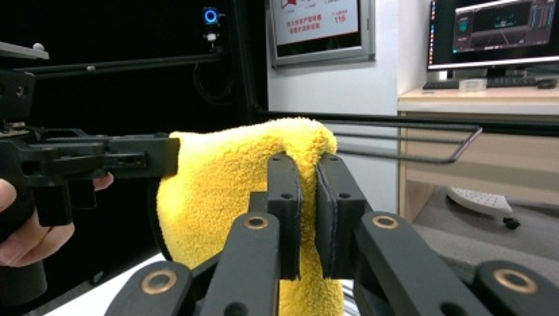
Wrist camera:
Query: Please identify which of the spot at pixel (355,251) and the spot at pixel (448,193) is nearest the camera.
Result: the spot at pixel (355,251)
Query: Give me the range from the camera to the spot at pixel (462,157). Don't use digits.
Result: one hundred twenty-nine centimetres
Query: Is the spot at pixel (438,205) less than 300 centimetres from the camera?
Result: yes
Query: i need the depth for the spot at pixel (376,51)
Don't use digits.
Result: one hundred thirty-five centimetres
